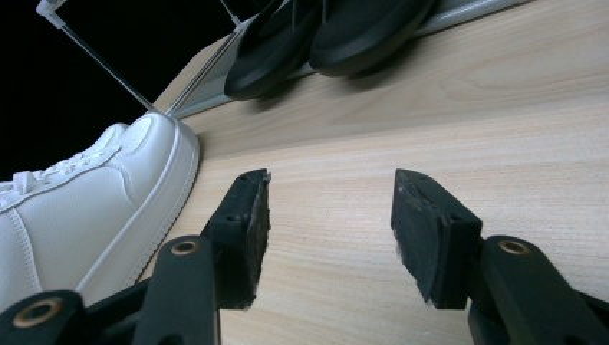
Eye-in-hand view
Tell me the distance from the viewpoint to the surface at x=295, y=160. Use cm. The surface at x=295, y=160 sits 22.4 centimeters from the camera.
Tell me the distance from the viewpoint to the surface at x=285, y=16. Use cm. The surface at x=285, y=16 sits 34.4 centimeters from the camera.
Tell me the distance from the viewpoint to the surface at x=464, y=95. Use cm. The surface at x=464, y=95 sits 17.2 centimeters from the camera.
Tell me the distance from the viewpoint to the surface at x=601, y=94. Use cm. The surface at x=601, y=94 sits 13.0 centimeters from the camera.
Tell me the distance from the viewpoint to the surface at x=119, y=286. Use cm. The surface at x=119, y=286 sits 22.6 centimeters from the camera.
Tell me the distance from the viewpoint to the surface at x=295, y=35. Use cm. The surface at x=295, y=35 sits 28.6 centimeters from the camera.
